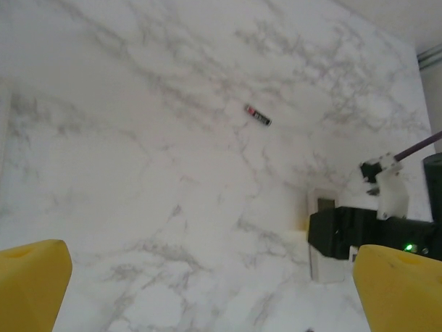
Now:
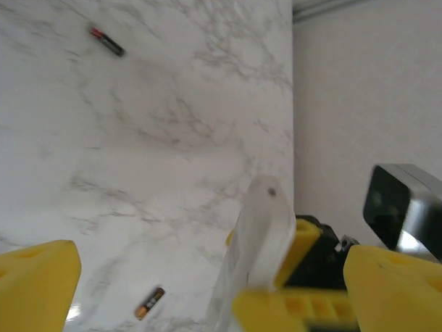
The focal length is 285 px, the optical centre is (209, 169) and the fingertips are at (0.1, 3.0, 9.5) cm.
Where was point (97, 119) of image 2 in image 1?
[253, 174]
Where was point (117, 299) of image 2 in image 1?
out of view
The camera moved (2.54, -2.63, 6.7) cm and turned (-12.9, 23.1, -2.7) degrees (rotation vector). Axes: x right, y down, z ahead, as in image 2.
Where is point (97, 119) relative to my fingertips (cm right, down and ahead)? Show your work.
Same point in image 1: (253, 174)
Lens distortion: small
Without the rotation = (253, 174) rotated by (12.9, -23.1, 2.7) degrees = (137, 107)
Parallax in x = 137 - 97 = 40 px
Pixels from centre = 137 - 209 = -72 px
Depth = (focal length * move right - pixels from centre * move ahead) / parallax = (285 * 2.54 - (-72) * 6.7) / 40 = (723.9 - (-482.4)) / 40 = 1206.3 / 40 = 30.2 cm
Right of the camera = (x - centre x) * depth / focal length = (97 - 209) * 30.2 / 285 = -11.9 cm
Down from the camera = (y - centre y) * depth / focal length = (119 - 169) * 30.2 / 285 = -5.3 cm
Offset = (right, down, depth) - fingertips = (-11.9, -5.3, 30.2) - (0.1, 3.0, 9.5) = (-12.0, -8.3, 20.7) cm
Is that point where the fingertips would close? no
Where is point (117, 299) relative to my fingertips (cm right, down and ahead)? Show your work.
Same point in image 1: out of view, so can't triangulate
Estimated depth ≈ 30.9 cm
Right of the camera ≈ -10.2 cm
Down from the camera ≈ 14.2 cm
Offset = (right, down, depth) - fingertips = (-10.2, 14.2, 30.9) - (0.1, 3.0, 9.5) = (-10.3, 11.2, 21.4) cm
Is that point where the fingertips would close? no
